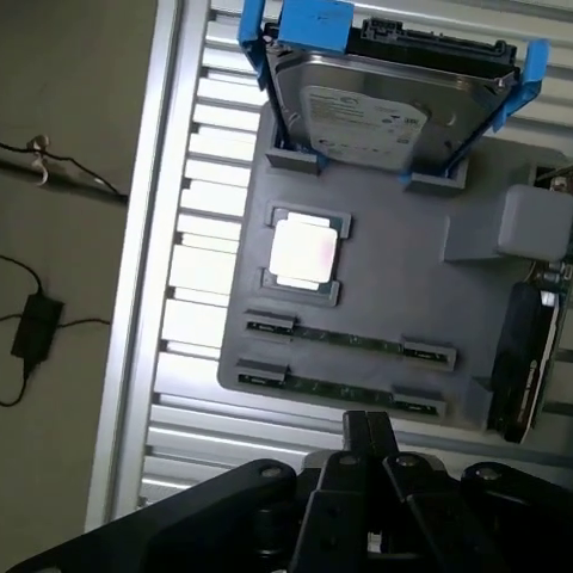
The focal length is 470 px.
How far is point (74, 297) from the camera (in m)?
1.178
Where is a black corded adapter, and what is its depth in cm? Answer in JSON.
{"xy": [41, 313], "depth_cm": 117.0}
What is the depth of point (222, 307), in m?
0.341
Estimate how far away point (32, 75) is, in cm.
115.7
